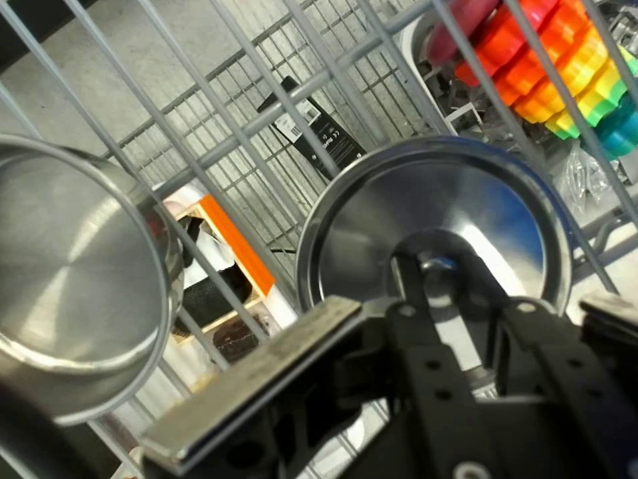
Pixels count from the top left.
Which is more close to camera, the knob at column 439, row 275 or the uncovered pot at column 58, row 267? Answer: The knob.
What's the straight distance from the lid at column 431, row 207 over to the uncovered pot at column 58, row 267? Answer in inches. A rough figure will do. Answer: 6 inches.
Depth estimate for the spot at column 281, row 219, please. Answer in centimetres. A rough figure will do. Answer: 81 centimetres.
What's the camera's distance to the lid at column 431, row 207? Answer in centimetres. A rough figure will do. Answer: 18 centimetres.
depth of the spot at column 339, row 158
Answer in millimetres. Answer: 622 millimetres.
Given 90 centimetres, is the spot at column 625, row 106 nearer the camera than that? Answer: Yes.
